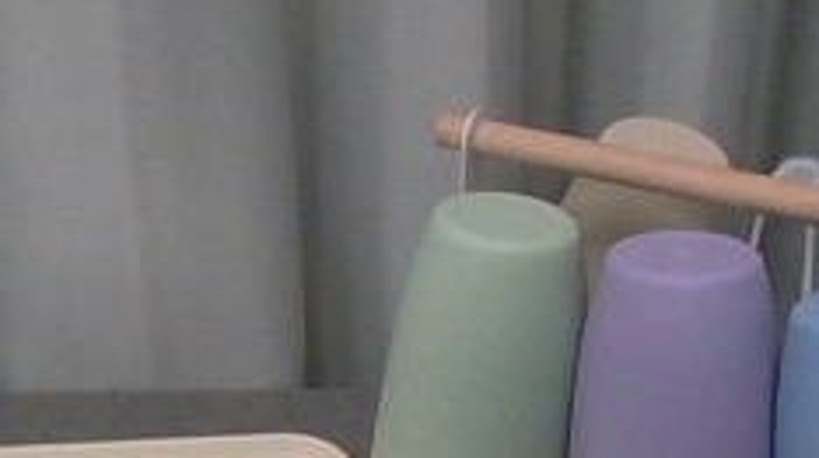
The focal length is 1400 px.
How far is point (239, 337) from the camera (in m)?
0.69
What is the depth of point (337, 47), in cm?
63.8
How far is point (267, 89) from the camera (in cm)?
63.1
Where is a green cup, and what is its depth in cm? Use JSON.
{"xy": [474, 407], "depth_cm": 48.5}
